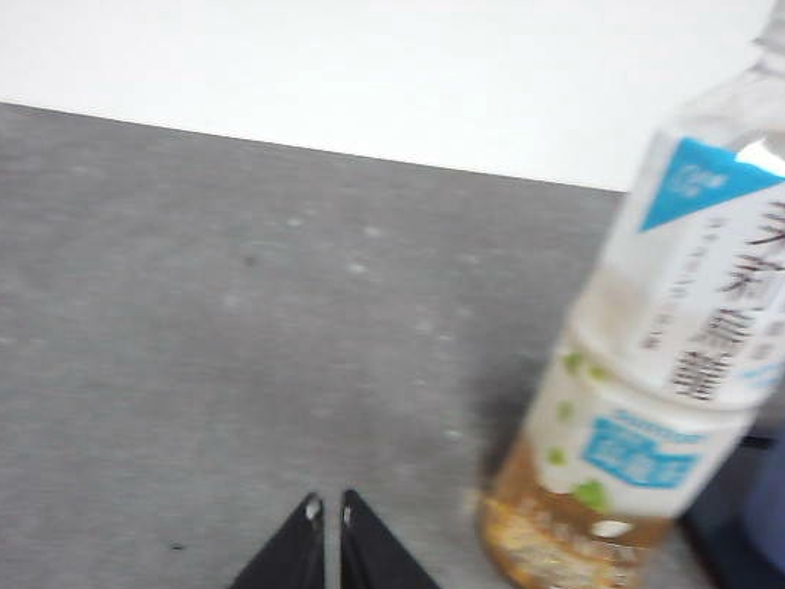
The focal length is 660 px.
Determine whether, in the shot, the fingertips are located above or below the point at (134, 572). In the shot, the fingertips are above the point at (134, 572).
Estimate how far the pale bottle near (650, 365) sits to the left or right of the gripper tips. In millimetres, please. Roughly 93 mm right for the pale bottle near (650, 365).
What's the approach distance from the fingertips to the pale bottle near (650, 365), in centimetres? I'd say 7.9 cm.
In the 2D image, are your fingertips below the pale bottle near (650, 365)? Yes.
